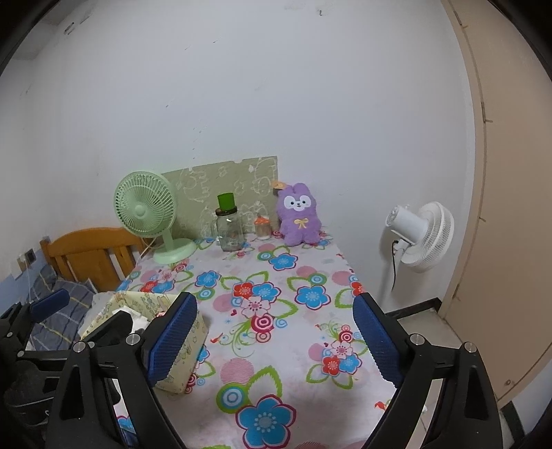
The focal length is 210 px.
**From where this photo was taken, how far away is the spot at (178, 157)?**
Around 69.2 cm

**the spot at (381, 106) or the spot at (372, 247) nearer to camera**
The spot at (381, 106)

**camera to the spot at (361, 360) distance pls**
Around 29.1 cm

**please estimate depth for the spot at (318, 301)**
Around 44.6 cm

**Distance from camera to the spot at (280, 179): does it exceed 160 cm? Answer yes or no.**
No

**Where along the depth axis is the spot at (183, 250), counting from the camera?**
Around 69.4 cm

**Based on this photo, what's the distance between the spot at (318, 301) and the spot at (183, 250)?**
Around 49.3 cm

